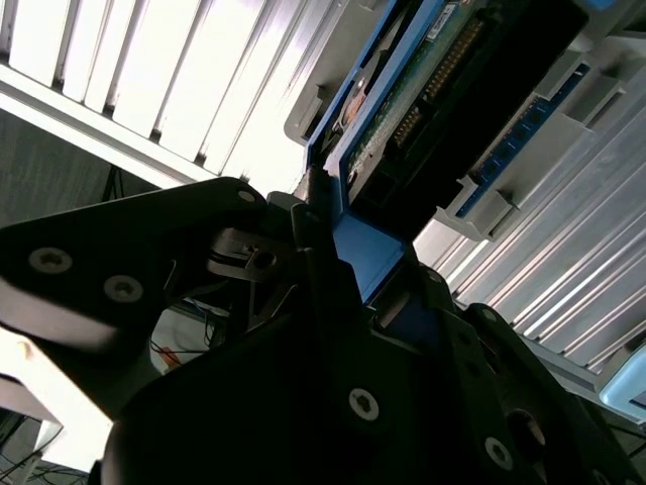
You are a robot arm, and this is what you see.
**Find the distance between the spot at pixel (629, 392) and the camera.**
The camera is 41.2 cm from the spot at pixel (629, 392).

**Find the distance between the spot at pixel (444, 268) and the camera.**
The camera is 38.6 cm from the spot at pixel (444, 268).

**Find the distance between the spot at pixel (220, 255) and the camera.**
The camera is 10.8 cm from the spot at pixel (220, 255).

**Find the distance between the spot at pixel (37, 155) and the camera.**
The camera is 111.3 cm from the spot at pixel (37, 155).

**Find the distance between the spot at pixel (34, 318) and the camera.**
The camera is 6.5 cm from the spot at pixel (34, 318).

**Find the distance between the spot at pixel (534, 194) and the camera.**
The camera is 34.4 cm from the spot at pixel (534, 194).

